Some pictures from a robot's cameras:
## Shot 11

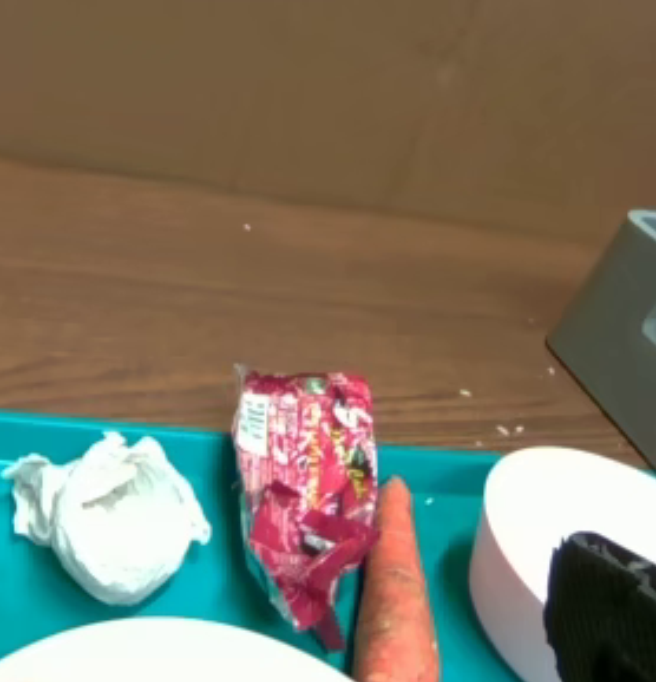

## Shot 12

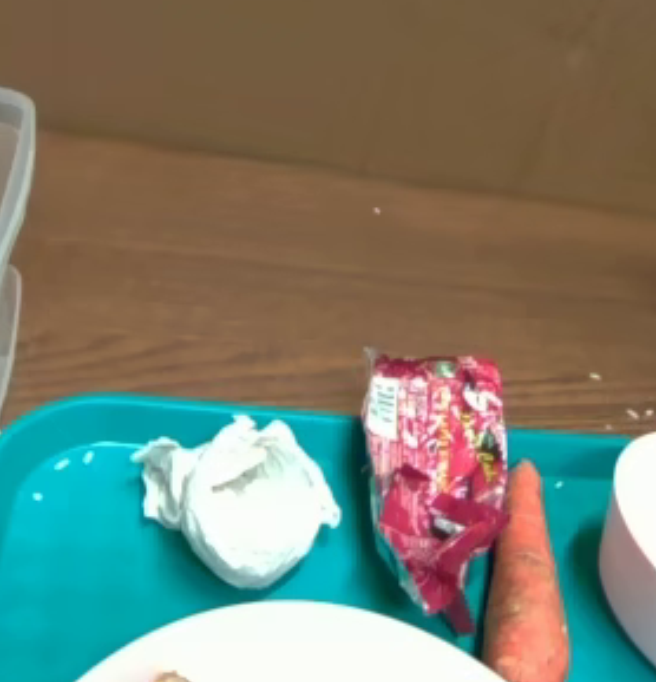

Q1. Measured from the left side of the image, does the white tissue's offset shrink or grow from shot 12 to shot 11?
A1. shrink

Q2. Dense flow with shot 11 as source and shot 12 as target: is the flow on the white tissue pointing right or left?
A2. right

